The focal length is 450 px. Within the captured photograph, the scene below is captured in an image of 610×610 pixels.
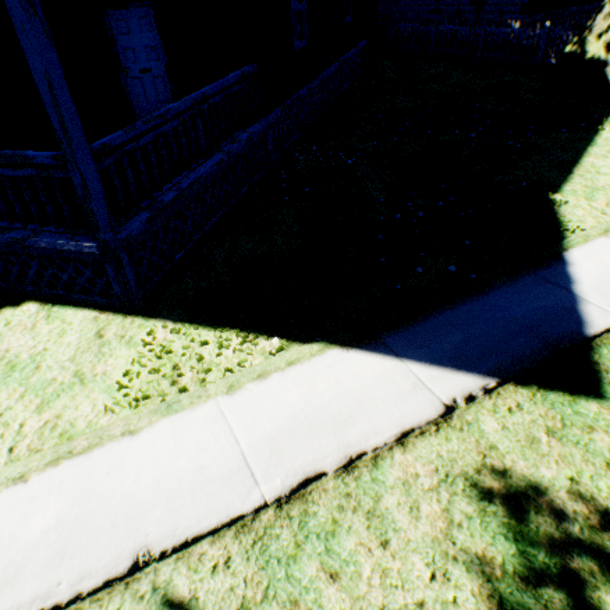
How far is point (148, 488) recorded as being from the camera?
359 cm

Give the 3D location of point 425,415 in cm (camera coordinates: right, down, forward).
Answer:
(102, 94, 400)

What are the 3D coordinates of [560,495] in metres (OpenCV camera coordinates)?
(1.80, 1.34, 3.40)

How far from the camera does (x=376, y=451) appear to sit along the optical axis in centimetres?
375

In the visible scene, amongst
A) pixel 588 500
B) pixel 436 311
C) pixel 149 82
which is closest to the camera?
pixel 588 500

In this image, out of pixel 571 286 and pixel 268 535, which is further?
pixel 571 286

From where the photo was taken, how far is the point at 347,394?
4.23 meters

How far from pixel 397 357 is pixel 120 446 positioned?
8.96 feet

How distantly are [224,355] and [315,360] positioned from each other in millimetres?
1020

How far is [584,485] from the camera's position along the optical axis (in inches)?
136

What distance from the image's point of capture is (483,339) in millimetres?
4703

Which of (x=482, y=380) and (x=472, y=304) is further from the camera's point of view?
(x=472, y=304)

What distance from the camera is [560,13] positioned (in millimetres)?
17824

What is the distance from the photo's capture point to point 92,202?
465 cm

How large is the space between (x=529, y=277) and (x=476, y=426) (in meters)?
2.41

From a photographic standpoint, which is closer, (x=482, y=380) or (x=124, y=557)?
(x=124, y=557)

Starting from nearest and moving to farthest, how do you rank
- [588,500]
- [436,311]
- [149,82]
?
[588,500]
[436,311]
[149,82]

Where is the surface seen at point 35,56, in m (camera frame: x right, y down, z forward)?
(-2.47, -2.27, 3.77)

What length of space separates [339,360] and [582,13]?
71.1ft

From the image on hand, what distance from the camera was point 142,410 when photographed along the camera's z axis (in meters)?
4.34

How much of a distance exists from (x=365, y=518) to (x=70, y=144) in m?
4.31

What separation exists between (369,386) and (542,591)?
1868 millimetres

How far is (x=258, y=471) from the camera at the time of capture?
144 inches
